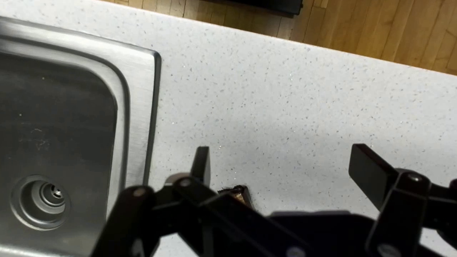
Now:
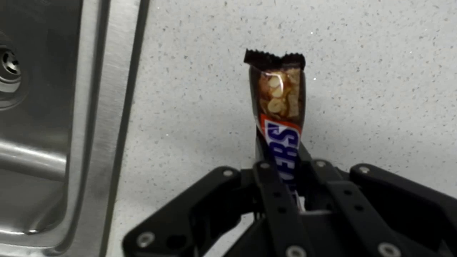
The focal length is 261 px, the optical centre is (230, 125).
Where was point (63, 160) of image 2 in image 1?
out of view
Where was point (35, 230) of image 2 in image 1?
out of view
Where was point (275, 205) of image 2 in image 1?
on the gripper
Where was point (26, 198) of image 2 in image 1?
out of view
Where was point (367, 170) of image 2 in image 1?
on the gripper
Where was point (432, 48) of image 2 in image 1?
[328, 198]
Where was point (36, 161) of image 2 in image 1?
out of view
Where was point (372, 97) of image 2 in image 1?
hidden
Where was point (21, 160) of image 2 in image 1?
out of view
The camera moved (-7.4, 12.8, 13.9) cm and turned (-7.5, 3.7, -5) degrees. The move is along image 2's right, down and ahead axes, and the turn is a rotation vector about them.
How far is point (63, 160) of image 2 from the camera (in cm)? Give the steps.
Same point in image 1: out of view, so can't triangulate
Estimated depth ≈ 26.6 cm
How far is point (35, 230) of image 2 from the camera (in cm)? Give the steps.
Same point in image 1: out of view, so can't triangulate
Estimated depth ≈ 28.4 cm
